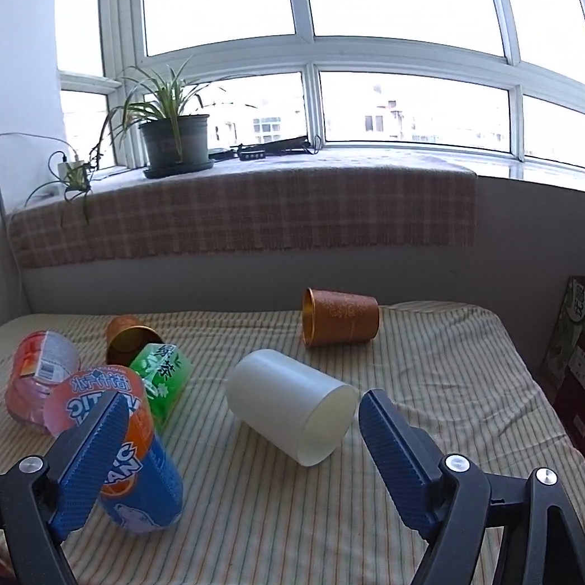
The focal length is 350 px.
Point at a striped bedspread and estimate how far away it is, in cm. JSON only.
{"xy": [279, 553], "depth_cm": 19.2}
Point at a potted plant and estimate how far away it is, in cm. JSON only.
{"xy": [155, 104], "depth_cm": 58.9}
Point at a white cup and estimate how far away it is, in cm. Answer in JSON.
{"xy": [295, 404], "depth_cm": 23.9}
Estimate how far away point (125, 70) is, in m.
1.065
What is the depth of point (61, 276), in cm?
65.6
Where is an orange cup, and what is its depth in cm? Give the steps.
Pixel: (333, 316)
Edges: (340, 292), (340, 343)
Apparent span = 343 - 292 = 51 px
True span ~ 5.8 cm
Depth = focal length * true span / apparent span = 350 * 5.8 / 51 = 39.8 cm
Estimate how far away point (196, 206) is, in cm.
55.5
